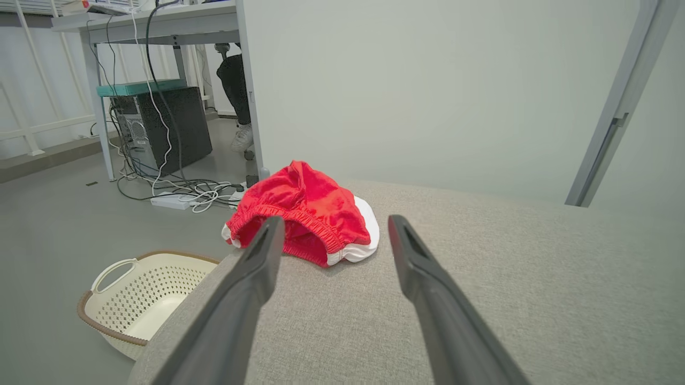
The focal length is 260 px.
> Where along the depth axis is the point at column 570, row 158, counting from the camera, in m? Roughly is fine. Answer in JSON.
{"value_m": 0.58}
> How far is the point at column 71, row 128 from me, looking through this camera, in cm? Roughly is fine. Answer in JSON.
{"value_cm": 147}
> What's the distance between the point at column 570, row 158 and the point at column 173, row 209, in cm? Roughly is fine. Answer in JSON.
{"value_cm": 131}
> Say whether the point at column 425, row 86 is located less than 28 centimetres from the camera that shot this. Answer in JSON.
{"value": false}
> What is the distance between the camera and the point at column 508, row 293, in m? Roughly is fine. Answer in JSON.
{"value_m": 0.27}
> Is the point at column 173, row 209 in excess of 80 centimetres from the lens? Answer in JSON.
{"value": true}
